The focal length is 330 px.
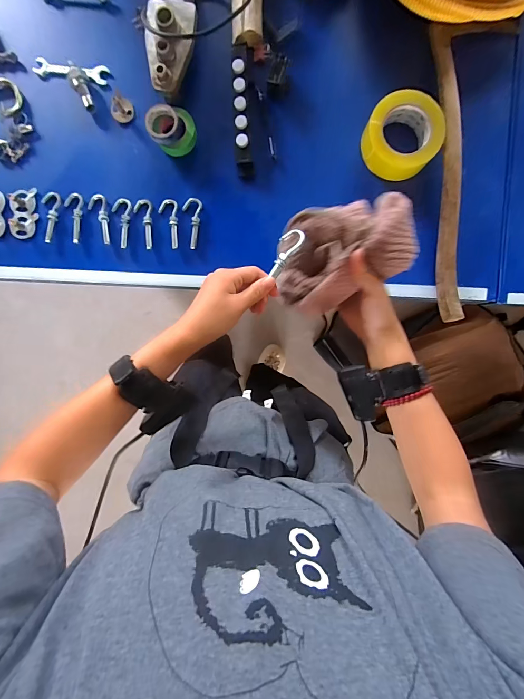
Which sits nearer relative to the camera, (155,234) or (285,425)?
(285,425)

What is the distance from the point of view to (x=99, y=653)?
0.486ft

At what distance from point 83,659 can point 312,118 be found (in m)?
0.72

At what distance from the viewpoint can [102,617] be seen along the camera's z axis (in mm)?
164

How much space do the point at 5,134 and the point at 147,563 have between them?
0.72 m

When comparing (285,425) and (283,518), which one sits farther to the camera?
(285,425)

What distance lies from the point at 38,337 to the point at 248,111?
4.722ft

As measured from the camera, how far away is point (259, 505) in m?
0.26

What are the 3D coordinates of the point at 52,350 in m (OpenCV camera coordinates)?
(-1.002, 0.006, 1.601)

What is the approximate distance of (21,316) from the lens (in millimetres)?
1458

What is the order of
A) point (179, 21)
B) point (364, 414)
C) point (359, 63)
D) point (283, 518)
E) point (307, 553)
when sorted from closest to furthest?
point (307, 553), point (283, 518), point (364, 414), point (179, 21), point (359, 63)

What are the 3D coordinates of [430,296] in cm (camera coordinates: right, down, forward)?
(30.2, -9.5, 60.0)

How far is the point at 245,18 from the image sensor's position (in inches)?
21.12

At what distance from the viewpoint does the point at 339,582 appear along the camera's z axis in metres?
0.21

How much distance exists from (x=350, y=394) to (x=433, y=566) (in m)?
0.20

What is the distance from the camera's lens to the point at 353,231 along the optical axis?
0.36 m

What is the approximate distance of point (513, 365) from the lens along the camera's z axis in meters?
1.36

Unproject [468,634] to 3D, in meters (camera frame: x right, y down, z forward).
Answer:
(0.122, 0.168, 0.197)

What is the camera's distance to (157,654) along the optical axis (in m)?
0.15

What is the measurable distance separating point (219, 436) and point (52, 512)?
20.9cm

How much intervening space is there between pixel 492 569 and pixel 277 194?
1.827ft

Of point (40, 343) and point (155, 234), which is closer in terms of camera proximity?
point (155, 234)

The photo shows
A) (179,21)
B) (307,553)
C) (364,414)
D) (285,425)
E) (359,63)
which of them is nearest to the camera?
(307,553)
